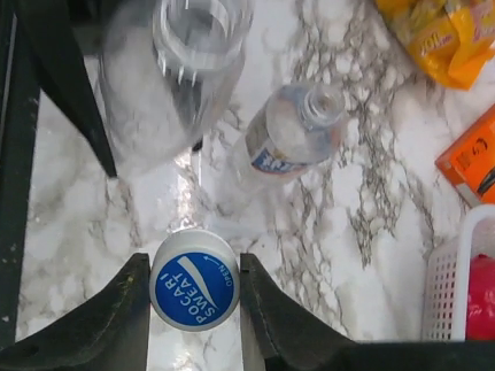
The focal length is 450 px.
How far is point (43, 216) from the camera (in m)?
0.466
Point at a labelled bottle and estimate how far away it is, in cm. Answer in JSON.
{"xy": [295, 130], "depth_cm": 36.0}
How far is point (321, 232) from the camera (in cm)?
52.4
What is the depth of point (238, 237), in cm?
50.3
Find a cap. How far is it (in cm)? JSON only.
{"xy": [193, 285], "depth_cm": 13.1}
